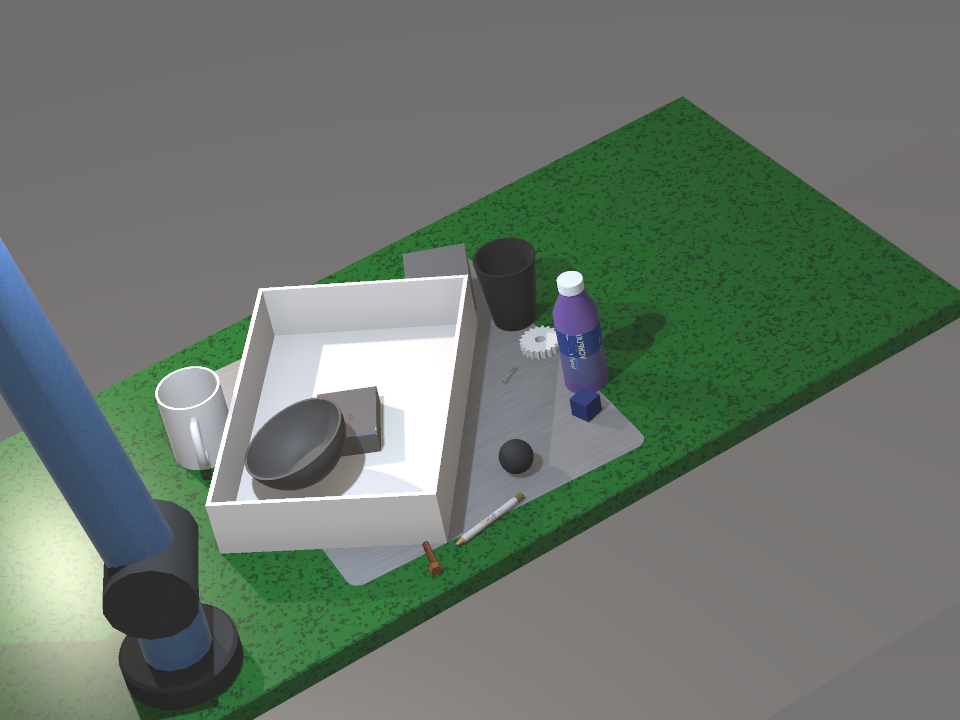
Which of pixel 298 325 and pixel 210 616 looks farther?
pixel 298 325

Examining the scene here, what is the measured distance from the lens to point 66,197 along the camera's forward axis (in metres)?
4.654

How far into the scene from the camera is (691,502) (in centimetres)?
377.2

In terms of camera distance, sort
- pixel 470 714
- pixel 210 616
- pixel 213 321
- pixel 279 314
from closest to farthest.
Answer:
1. pixel 210 616
2. pixel 279 314
3. pixel 470 714
4. pixel 213 321

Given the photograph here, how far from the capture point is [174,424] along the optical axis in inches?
112.29

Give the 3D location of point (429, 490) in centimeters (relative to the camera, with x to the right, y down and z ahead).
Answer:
(-5.7, 14.8, 280.0)

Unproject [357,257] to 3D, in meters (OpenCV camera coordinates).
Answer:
(-0.217, -0.181, 4.372)

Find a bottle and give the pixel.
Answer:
[579, 335]

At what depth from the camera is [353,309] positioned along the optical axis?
3.018 meters

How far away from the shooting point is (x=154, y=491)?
2.877 meters

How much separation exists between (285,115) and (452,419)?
2039mm

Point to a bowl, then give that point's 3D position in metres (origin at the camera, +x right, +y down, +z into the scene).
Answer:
(298, 445), at (-0.210, 0.099, 2.854)

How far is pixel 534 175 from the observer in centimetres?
323.3

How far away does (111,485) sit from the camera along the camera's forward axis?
8.002 ft

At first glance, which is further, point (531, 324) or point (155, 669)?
point (531, 324)

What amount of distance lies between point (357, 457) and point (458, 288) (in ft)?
0.852

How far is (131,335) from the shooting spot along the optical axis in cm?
430.2

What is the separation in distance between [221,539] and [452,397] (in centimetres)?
30.8

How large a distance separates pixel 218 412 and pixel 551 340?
0.409 m
